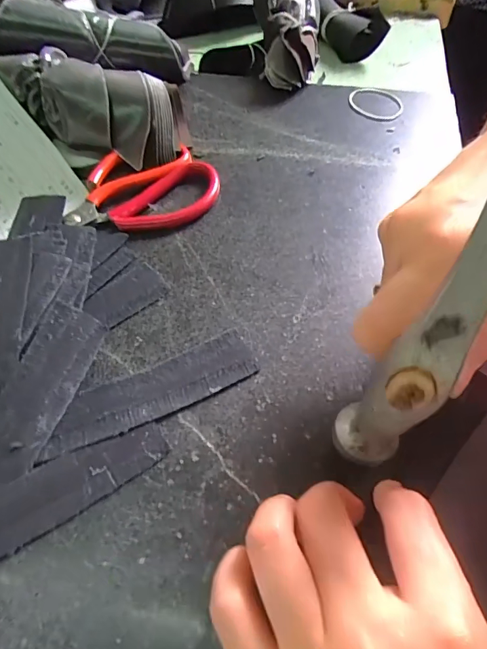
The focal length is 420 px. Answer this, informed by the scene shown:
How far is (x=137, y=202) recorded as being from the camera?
0.316 m

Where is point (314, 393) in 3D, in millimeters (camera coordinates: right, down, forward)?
(41, 40, 239)

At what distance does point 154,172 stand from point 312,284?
15.8cm

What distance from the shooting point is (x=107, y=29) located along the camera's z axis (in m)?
0.387

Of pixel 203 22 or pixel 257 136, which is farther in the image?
pixel 203 22

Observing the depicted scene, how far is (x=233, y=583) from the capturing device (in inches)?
5.59

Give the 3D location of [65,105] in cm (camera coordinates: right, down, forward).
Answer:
(-14.7, -18.0, 34.4)

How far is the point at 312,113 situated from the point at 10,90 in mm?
262

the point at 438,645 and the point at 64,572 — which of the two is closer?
the point at 438,645

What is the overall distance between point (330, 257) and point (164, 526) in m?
0.199

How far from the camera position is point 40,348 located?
233 mm

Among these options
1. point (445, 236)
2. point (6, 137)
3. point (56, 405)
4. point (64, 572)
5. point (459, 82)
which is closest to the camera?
point (445, 236)

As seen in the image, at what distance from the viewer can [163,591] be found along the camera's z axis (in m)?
0.186

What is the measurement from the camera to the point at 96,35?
386mm

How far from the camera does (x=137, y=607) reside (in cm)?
18.2

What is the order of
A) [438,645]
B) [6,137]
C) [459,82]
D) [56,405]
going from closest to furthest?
[438,645] → [56,405] → [6,137] → [459,82]

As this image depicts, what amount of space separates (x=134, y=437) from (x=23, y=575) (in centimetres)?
7.6

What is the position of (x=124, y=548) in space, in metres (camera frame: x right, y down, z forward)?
(-0.056, 0.105, 0.195)

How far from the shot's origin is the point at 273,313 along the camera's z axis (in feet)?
0.885

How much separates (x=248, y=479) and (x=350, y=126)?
32.6 centimetres

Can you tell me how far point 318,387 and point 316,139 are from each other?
9.57 inches

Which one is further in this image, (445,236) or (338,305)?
(338,305)

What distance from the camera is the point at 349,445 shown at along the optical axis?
0.622ft
